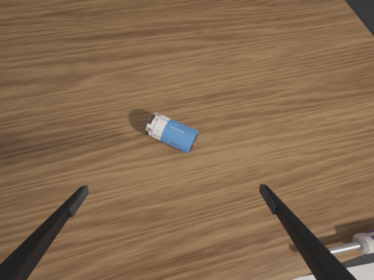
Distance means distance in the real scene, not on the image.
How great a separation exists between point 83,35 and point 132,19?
2.81 inches

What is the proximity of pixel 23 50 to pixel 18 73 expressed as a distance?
0.037 meters

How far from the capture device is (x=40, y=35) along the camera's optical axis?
287 mm

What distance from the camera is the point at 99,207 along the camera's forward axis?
0.679ft

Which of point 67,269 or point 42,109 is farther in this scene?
point 42,109

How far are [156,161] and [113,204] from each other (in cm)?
5.9

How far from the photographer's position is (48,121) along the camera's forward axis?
0.238m

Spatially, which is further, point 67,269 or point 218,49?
point 218,49

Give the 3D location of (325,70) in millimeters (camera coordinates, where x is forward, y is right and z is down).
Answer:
(295, 190, -95)

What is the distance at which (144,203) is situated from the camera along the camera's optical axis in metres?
0.211

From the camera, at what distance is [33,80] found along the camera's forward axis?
0.259m

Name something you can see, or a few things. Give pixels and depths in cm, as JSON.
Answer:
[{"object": "screwdriver", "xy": [358, 242], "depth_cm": 19.8}, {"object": "battery", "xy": [172, 132], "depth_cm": 21.6}]

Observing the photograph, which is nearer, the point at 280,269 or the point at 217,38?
the point at 280,269

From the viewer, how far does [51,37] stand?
28.7cm

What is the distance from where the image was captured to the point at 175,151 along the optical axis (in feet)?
0.768

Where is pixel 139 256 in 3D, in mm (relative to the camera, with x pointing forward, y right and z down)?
(193, -42, 104)

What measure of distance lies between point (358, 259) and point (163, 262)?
18.4 cm

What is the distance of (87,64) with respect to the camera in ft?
0.897
